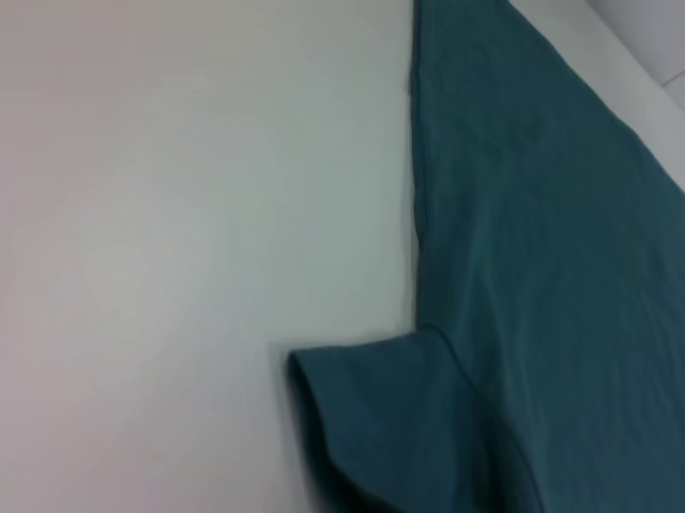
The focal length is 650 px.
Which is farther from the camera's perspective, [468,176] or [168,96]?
[468,176]

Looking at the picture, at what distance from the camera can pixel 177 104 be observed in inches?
9.36

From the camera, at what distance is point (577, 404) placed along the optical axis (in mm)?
334

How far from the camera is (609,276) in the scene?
0.452m

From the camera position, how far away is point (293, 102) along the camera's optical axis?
0.291m

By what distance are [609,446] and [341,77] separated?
0.762 feet

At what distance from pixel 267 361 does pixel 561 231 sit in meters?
0.283

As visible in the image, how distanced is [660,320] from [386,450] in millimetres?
340

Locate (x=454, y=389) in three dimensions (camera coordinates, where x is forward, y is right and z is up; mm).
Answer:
(262, 48, -52)

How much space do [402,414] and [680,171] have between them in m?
0.662

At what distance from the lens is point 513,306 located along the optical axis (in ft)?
1.092

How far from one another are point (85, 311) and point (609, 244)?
40.9 cm

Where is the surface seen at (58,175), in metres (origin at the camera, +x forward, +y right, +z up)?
(0.189, -0.080, 0.025)

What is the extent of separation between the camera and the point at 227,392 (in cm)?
19.5

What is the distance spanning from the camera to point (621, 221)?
1.726 feet

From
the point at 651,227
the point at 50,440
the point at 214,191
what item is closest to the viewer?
the point at 50,440

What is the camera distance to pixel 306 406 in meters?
0.213

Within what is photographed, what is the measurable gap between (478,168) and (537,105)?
15.9cm

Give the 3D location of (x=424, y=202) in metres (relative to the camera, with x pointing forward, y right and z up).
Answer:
(0.324, 0.044, 0.029)

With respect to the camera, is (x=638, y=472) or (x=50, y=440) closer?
(x=50, y=440)

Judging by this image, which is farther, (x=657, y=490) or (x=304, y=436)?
(x=657, y=490)

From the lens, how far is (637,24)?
860 millimetres

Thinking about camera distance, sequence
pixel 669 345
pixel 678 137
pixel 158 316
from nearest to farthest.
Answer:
pixel 158 316
pixel 669 345
pixel 678 137
